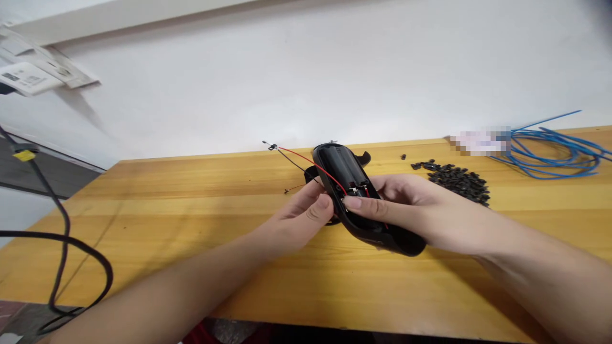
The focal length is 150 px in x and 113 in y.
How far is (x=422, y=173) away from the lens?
0.303 metres

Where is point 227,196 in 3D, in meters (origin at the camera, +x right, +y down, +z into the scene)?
(-0.166, 0.065, 0.322)

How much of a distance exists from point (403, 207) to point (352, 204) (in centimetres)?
3.7

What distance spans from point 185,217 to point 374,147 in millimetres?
455

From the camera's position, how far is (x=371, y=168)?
0.332m

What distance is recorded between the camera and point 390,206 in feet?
0.389

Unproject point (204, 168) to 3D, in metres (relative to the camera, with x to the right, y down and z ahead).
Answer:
(-0.264, -0.015, 0.397)

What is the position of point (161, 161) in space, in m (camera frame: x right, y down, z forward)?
(-0.418, -0.043, 0.443)

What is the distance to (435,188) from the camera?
5.08 inches

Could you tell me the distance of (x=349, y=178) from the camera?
0.146 meters

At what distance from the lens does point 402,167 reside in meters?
0.322

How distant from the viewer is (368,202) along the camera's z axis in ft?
0.421

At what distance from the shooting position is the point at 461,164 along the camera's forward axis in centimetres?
30.5

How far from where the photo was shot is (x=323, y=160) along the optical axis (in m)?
0.150
